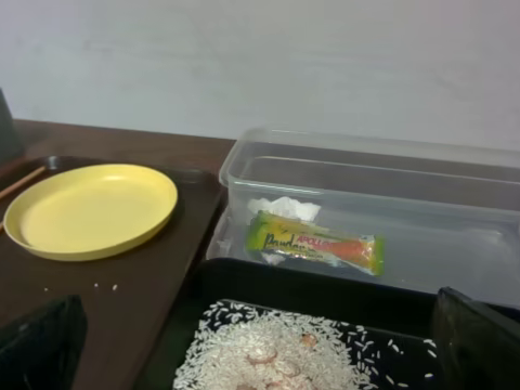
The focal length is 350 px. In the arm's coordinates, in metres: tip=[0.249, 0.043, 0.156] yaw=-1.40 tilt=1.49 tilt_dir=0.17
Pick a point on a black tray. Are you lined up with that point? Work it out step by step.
Black tray: at (392, 310)
Spot straight below the gripper: below the picture
Gap right in the picture ≈ 0.111 m
Gap up in the picture ≈ 0.132 m
Picture right, in the arm's axes = (cos(yaw), sin(yaw)) = (cos(-1.40), sin(-1.40)) = (0.170, -0.985)
Picture up, in the arm's axes = (-sin(yaw), cos(yaw)) = (0.985, 0.170)
Move = gap right * picture right + gap up * picture up = 0.111 * (0.170, -0.985) + 0.132 * (0.985, 0.170) = (0.149, -0.087) m
New position = tip + move = (0.249, 0.043) + (0.149, -0.087) = (0.398, -0.044) m
Length of the move = sqrt(0.149^2 + (-0.087)^2) = 0.173 m
Lined up (within 0.02 m)? 0.173 >= 0.02, so no
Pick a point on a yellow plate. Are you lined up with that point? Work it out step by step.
Yellow plate: at (94, 210)
Spot straight below the gripper: below the picture
Gap right in the picture ≈ -0.189 m
Gap up in the picture ≈ 0.288 m
Picture right, in the arm's axes = (cos(yaw), sin(yaw)) = (cos(-1.40), sin(-1.40)) = (0.170, -0.985)
Picture up, in the arm's axes = (-sin(yaw), cos(yaw)) = (0.985, 0.170)
Move = gap right * picture right + gap up * picture up = -0.189 * (0.170, -0.985) + 0.288 * (0.985, 0.170) = (0.252, 0.235) m
New position = tip + move = (0.249, 0.043) + (0.252, 0.235) = (0.501, 0.278) m
Length of the move = sqrt(0.252^2 + 0.235^2) = 0.345 m
Lined up (within 0.02 m)? 0.345 >= 0.02, so no
